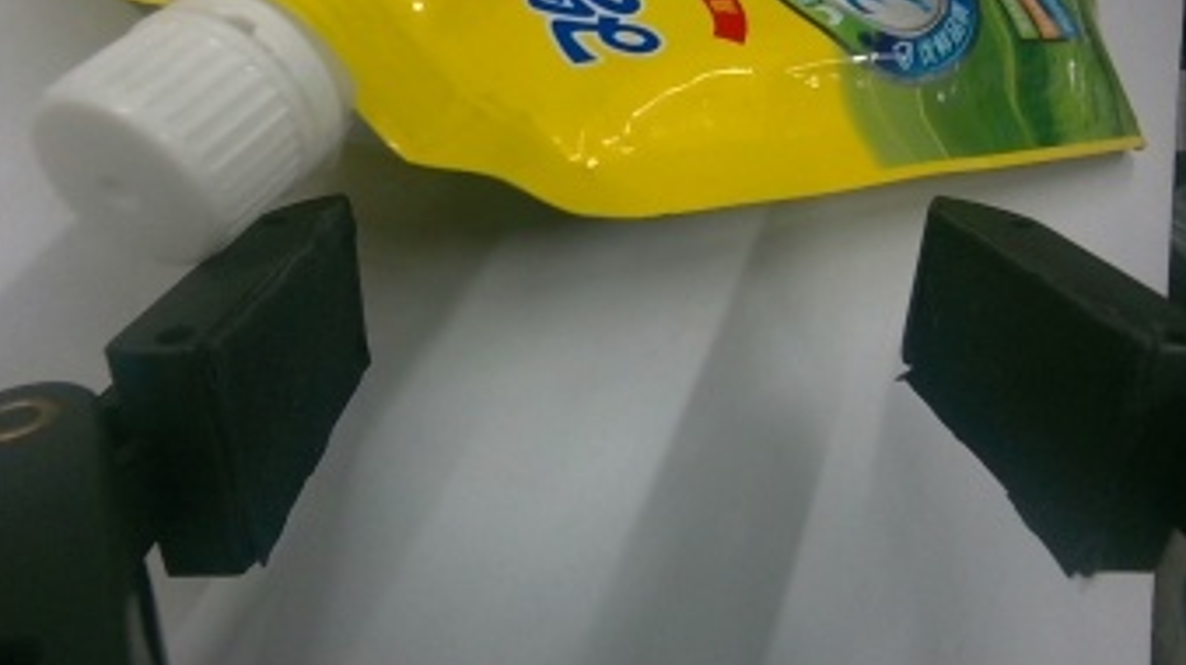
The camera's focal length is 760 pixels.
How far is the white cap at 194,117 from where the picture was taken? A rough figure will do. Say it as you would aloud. Eighty millimetres.
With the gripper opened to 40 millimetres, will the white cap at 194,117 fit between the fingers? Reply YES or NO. YES.
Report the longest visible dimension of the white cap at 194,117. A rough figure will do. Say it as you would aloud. Thirty-three millimetres.
